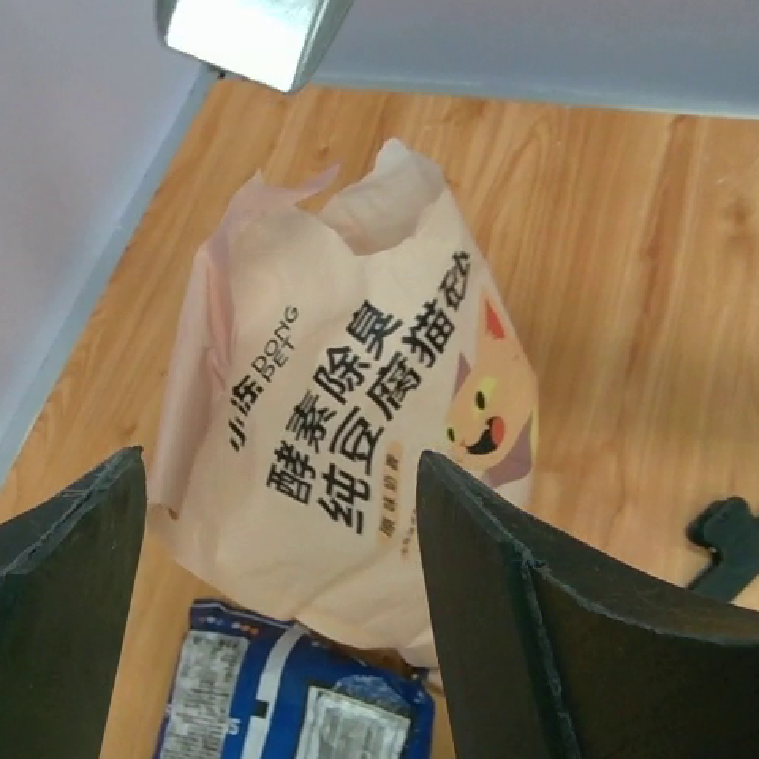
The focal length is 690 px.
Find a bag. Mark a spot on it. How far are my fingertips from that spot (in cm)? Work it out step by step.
Where the fingertips would meet: pixel (279, 466), depth ≈ 14.9 cm
Bag: pixel (350, 367), depth ≈ 31.1 cm
Forward = object depth - fingertip depth = 31.1 - 14.9 = 16.2 cm
Right of the fingertips ≈ 3.1 cm
Down from the fingertips ≈ -2.6 cm
Straight-line distance = sqrt(forward^2 + right^2 + down^2) = sqrt(16.2^2 + 3.1^2 + (-2.6)^2) = 16.7 cm
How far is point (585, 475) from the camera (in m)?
0.460
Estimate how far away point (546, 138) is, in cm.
59.5
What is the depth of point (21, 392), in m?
0.609
